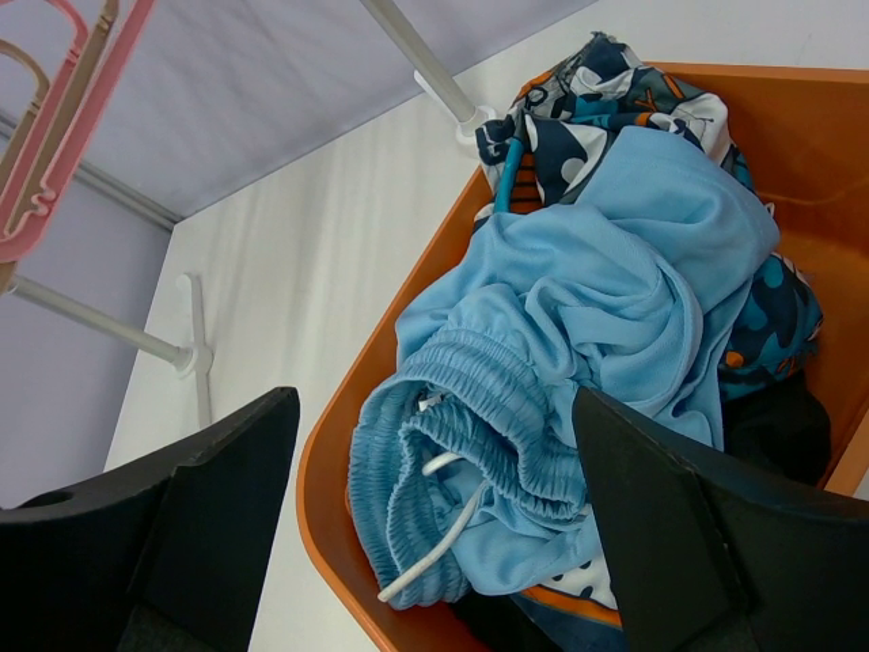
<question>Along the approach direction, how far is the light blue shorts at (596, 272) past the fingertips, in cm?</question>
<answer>Approximately 12.5 centimeters</answer>
